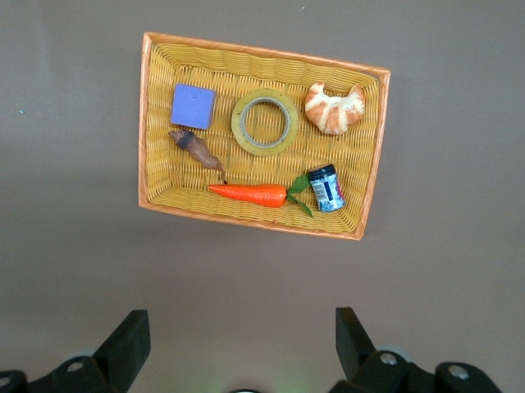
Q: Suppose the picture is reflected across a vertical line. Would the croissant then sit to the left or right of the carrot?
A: left
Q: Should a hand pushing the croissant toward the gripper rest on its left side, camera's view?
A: no
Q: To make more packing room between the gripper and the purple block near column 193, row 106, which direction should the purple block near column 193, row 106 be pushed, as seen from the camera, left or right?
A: left
